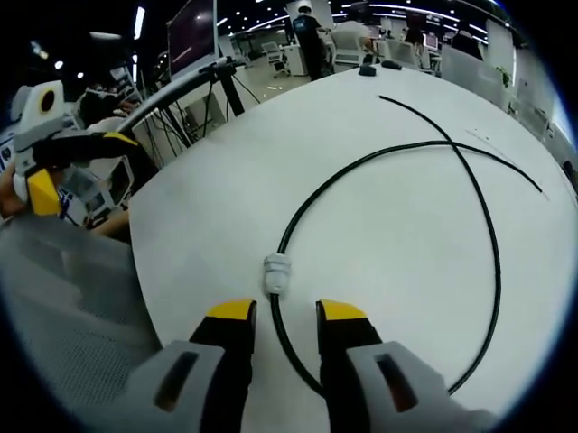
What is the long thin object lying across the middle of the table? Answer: A black cable
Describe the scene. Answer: A gripper with two fingers reaches over a white table in a large, brightly lit office or workshop. Its fingers are either side of a thin, looped strand with a small fitting on it. People, chairs and desks are visible in the background, and another gripper is held up at the left.
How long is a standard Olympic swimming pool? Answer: It is 50 metres long.
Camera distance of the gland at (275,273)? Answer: Around 14.3 cm.
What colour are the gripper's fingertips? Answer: Yellow and black
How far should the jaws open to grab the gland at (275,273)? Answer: About 2.1 cm across.
